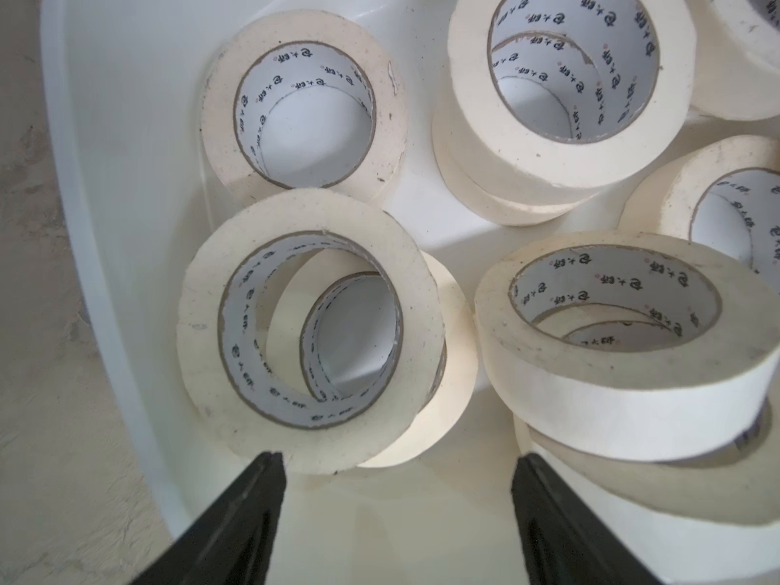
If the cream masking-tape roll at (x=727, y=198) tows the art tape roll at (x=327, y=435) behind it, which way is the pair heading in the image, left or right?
Right
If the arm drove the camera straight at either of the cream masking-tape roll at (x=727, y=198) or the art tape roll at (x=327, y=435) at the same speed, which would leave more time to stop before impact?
The cream masking-tape roll
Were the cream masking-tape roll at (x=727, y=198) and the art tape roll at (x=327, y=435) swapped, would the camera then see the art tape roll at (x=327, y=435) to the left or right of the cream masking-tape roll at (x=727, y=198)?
Right
